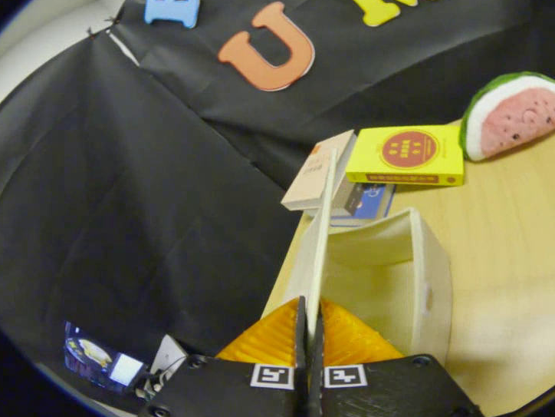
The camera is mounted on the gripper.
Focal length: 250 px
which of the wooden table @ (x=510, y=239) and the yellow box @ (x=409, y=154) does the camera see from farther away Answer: the yellow box
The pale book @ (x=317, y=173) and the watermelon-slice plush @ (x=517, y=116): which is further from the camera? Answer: the pale book
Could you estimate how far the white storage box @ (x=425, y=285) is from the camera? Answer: around 8.6 inches
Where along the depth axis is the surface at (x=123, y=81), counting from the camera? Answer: around 30.2 inches
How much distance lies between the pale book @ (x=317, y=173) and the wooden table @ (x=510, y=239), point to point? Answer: around 20.1 inches
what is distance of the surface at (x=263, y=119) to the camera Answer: around 35.0 inches
